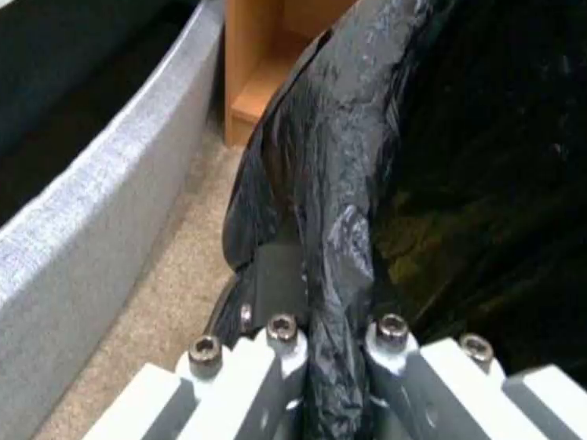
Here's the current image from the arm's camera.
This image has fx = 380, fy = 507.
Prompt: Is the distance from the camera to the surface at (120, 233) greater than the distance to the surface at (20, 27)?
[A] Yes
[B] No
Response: [A] Yes

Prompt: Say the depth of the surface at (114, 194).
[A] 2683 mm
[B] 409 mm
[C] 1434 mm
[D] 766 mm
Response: [B] 409 mm

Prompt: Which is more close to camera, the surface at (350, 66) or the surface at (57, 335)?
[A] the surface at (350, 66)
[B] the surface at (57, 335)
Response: [A] the surface at (350, 66)

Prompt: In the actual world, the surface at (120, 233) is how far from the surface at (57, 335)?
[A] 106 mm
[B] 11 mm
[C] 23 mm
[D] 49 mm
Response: [A] 106 mm

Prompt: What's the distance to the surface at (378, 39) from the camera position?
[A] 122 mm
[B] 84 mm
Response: [A] 122 mm

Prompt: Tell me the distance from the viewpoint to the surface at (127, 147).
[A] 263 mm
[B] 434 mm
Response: [B] 434 mm

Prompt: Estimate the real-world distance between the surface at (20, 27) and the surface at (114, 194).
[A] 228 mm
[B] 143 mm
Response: [B] 143 mm

